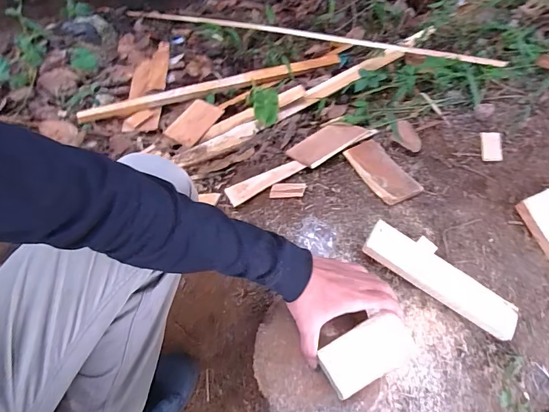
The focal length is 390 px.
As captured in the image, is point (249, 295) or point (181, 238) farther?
point (249, 295)

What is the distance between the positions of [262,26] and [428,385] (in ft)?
3.896

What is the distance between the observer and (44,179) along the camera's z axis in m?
0.325

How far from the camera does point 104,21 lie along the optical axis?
133.2cm

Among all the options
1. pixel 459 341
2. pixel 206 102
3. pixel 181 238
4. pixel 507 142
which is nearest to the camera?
pixel 181 238

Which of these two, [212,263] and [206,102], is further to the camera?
[206,102]

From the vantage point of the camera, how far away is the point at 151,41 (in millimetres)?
1339

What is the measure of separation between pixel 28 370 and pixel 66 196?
0.752 ft

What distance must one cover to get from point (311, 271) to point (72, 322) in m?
0.279

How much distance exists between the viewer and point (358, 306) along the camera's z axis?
484mm

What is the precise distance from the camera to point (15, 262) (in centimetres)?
45.9

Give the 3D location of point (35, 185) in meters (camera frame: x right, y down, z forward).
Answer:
(-0.194, -0.017, 0.323)

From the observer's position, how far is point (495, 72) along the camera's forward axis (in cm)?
91.1

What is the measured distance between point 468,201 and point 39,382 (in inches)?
30.27

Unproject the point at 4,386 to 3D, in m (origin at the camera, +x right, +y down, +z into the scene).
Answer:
(-0.285, 0.190, 0.421)

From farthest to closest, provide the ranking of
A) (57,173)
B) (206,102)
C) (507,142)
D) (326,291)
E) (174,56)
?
1. (174,56)
2. (206,102)
3. (507,142)
4. (326,291)
5. (57,173)

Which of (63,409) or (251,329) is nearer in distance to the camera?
(63,409)

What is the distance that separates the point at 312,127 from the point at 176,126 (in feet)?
1.315

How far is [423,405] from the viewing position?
0.641 meters

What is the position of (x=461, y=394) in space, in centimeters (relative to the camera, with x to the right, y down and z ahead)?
(31.8, 32.0, 65.5)

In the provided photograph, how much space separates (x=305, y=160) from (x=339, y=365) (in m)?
0.508

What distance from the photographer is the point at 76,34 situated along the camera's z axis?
1292mm

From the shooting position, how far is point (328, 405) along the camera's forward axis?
49.8 cm
